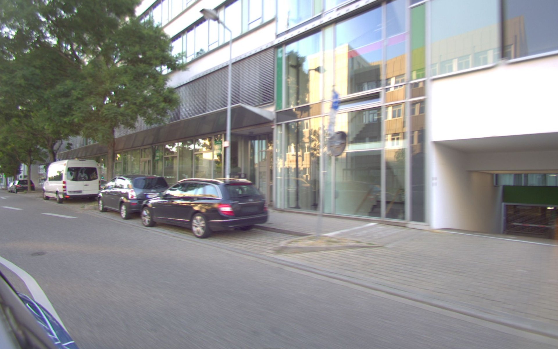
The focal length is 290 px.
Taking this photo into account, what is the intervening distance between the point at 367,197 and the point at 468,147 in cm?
438

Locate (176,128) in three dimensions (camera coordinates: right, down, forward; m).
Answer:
(-5.04, -2.23, 14.83)

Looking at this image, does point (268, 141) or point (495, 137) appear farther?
point (268, 141)

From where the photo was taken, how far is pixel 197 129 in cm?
1461

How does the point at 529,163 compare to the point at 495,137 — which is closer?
the point at 495,137

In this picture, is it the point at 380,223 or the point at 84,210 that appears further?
the point at 84,210

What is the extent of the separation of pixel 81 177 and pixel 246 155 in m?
10.2

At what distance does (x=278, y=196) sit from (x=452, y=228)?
20.3ft

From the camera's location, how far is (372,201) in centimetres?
1334

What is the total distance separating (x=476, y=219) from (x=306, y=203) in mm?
7694

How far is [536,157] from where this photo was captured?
10344 mm

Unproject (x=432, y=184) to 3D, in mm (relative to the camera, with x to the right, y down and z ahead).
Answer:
(4353, 303, 7995)

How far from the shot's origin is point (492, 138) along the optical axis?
24.8 feet

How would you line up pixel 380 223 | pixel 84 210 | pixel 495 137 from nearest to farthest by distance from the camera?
1. pixel 495 137
2. pixel 380 223
3. pixel 84 210

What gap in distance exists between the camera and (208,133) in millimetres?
15275

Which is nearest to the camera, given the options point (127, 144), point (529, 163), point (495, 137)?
point (495, 137)

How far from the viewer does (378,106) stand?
900 centimetres

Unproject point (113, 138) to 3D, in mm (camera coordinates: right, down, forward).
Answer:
(-6442, -1346, 11559)

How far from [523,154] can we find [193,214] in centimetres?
1171

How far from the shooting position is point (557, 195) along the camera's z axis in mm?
19192

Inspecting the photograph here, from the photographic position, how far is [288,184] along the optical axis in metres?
12.3

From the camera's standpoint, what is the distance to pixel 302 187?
13124 mm

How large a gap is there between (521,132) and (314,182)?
7.98 metres
